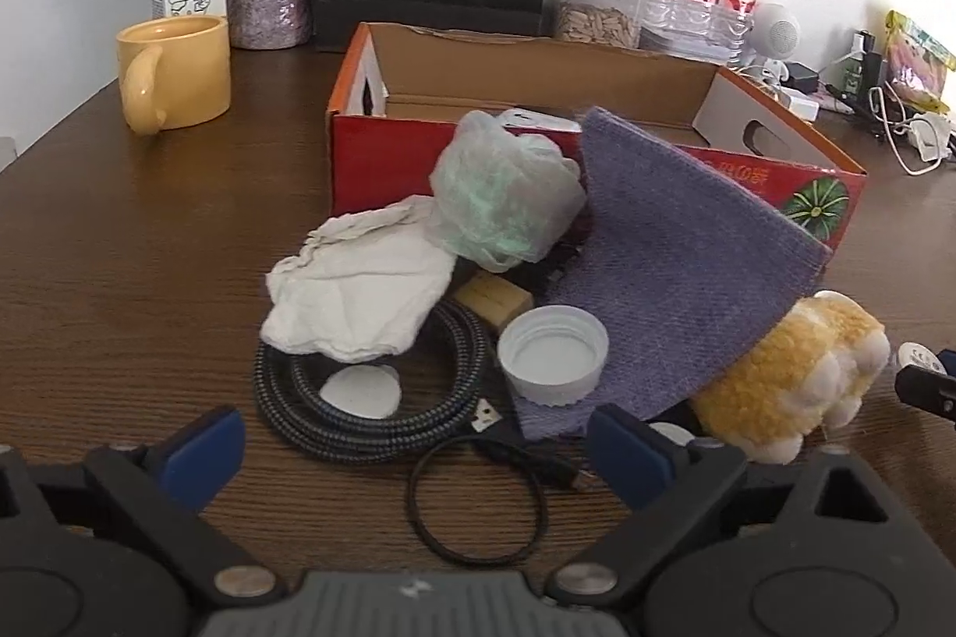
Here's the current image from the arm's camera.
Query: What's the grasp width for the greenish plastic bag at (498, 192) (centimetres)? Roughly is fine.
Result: about 6 centimetres
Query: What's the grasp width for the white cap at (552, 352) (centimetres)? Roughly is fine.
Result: about 4 centimetres
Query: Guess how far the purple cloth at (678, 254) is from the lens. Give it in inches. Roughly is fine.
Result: about 8 inches
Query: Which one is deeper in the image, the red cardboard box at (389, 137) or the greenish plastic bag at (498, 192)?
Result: the red cardboard box
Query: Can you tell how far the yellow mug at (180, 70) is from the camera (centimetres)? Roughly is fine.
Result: about 40 centimetres
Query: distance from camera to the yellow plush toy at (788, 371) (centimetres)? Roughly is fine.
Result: about 17 centimetres
